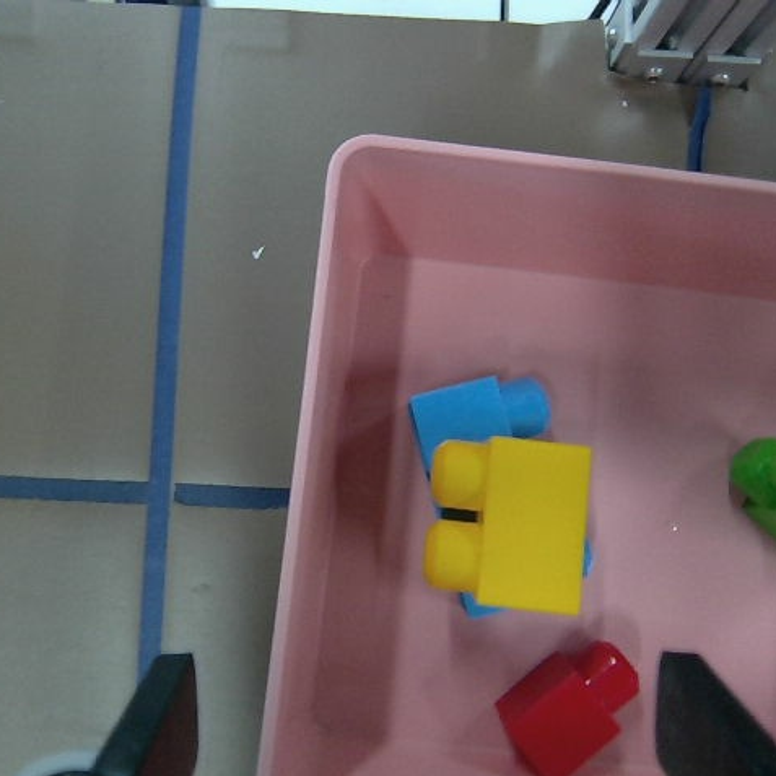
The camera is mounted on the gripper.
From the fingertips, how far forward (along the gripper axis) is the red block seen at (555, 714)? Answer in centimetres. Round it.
Estimated 14 cm.

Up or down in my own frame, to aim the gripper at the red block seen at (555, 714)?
It's down.

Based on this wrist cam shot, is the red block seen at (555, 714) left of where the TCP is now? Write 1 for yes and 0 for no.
0

